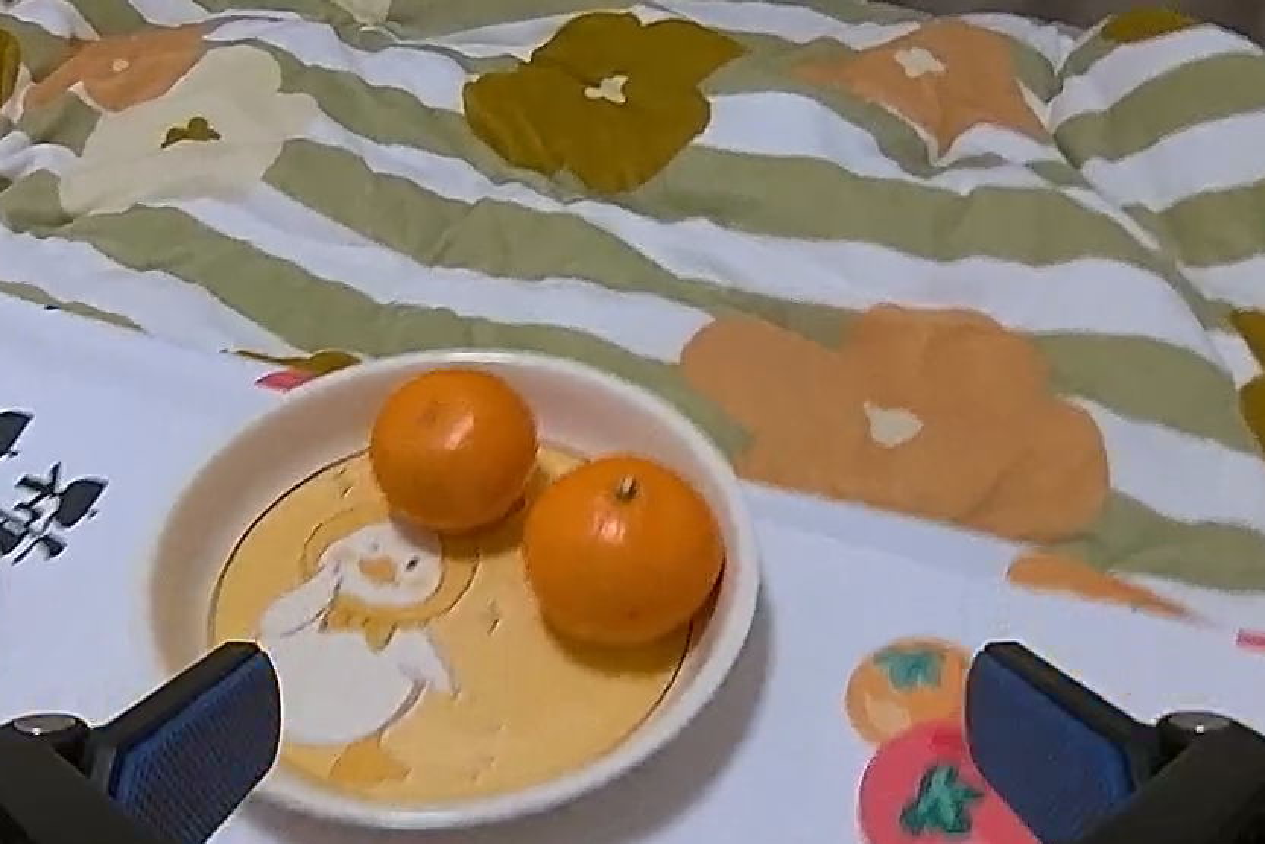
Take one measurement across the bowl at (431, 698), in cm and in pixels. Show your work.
True size ≈ 19.2 cm
Edge pixels: (156, 642), (753, 533)
Size in pixels = √((753 − 156)² + (642 − 533)²) = 607 px
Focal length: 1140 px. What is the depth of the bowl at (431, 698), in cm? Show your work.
Depth = focal length × true size / size in pixels = 1140 × 19.2 / 607 = 36.1 cm
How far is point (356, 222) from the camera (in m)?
0.908
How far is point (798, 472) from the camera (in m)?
0.671
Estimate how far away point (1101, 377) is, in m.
0.702
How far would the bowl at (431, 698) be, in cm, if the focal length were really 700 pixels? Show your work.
Depth = focal length × true size / size in pixels = 700 × 19.2 / 607 = 22.1 cm
